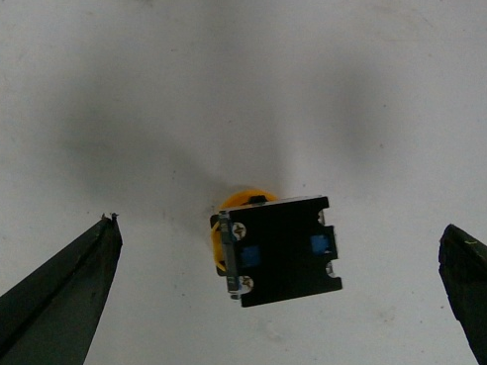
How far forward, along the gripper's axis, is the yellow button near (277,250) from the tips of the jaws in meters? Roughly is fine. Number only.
0.01
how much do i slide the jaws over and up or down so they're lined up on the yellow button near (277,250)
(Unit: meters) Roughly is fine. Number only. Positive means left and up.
(0.00, -0.02)
